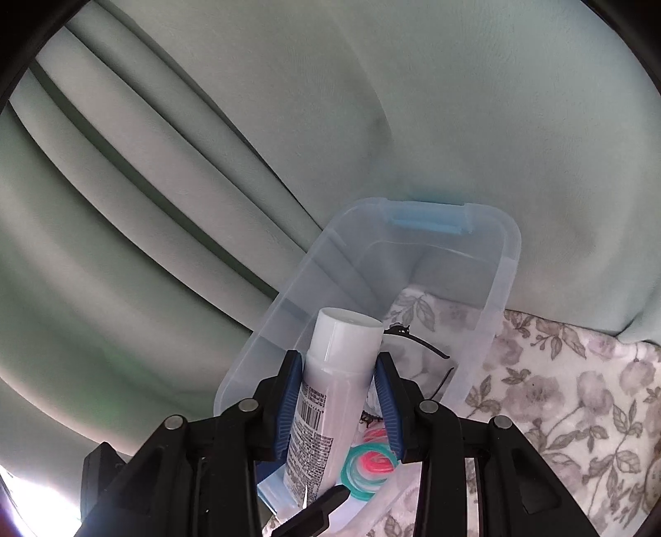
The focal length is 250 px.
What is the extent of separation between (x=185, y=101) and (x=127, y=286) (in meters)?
0.180

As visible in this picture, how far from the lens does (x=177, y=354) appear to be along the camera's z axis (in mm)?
245

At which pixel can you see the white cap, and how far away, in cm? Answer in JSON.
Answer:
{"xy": [345, 334], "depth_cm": 10.4}

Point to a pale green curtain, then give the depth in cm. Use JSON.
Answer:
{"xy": [289, 124], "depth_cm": 18.6}

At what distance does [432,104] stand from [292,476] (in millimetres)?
240

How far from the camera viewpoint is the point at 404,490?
11.2 centimetres

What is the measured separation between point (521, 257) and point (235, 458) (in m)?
0.242

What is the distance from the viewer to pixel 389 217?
0.886 feet

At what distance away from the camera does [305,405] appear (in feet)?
0.360

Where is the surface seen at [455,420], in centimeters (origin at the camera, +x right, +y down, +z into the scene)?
(3.9, 4.2, 6.7)

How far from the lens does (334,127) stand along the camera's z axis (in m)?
0.184

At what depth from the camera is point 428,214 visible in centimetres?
23.0

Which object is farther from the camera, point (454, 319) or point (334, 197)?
point (454, 319)

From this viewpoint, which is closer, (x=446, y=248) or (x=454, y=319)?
(x=446, y=248)

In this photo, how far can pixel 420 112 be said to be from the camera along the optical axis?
0.437ft

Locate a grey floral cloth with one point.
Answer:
(578, 396)

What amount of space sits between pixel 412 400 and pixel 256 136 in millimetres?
241

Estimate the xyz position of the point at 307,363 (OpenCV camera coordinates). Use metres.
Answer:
(-0.012, 0.033, 0.112)

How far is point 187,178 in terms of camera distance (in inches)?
7.04

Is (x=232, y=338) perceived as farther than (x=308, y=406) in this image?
Yes
